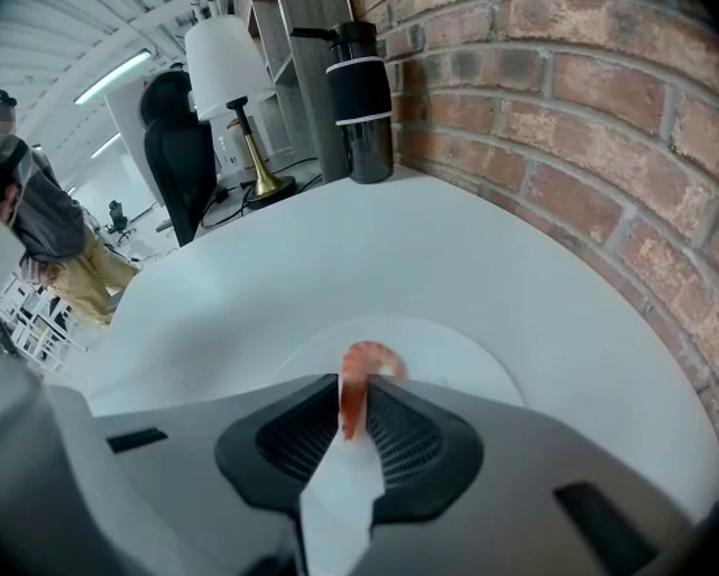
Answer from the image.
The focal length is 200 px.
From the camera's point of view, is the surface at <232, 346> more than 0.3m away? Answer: no
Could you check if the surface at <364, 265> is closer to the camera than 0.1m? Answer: no
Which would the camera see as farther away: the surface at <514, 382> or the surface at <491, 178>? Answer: the surface at <491, 178>
